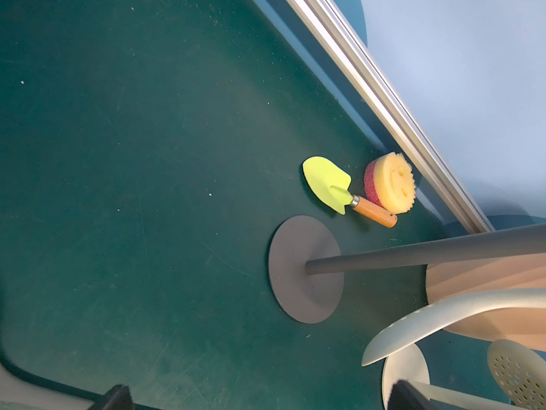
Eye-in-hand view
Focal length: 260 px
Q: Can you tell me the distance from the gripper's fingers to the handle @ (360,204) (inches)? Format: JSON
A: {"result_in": 14.2}
